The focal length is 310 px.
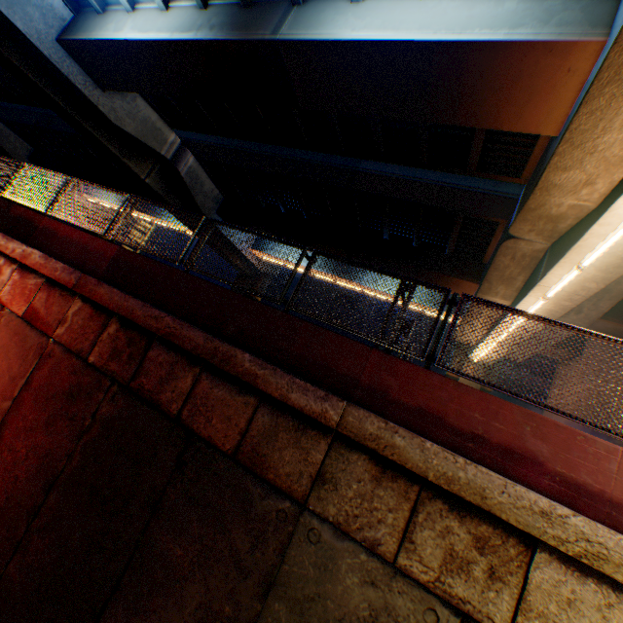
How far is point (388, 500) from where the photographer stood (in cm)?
382

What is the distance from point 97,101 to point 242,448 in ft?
56.5

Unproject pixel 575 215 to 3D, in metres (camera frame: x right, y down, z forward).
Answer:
(7.16, -2.60, 8.44)

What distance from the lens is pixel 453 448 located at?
3.98m

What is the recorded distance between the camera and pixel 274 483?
4266 mm

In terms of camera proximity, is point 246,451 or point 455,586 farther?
point 246,451

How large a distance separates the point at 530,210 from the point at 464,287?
7848 mm

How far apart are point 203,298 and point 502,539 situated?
5.51m

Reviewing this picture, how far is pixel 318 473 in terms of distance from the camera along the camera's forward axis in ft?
13.6

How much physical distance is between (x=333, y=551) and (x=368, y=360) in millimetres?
2433

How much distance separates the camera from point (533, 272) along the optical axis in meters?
11.8

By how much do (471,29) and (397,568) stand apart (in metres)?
9.58

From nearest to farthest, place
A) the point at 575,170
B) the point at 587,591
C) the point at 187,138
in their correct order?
1. the point at 587,591
2. the point at 575,170
3. the point at 187,138

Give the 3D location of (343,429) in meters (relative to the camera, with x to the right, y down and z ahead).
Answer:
(0.41, 1.55, 4.07)

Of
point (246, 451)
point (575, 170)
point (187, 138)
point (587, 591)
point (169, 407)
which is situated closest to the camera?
point (587, 591)

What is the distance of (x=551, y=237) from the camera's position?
10289 millimetres

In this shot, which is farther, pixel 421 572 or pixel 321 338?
pixel 321 338

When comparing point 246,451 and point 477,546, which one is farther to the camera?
point 246,451

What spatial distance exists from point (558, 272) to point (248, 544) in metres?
11.0

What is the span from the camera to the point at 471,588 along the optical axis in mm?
3355

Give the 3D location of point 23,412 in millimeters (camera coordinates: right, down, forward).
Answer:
(-5548, 1943, 6008)

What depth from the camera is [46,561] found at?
16.0 feet

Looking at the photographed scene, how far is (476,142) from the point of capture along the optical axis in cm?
1002
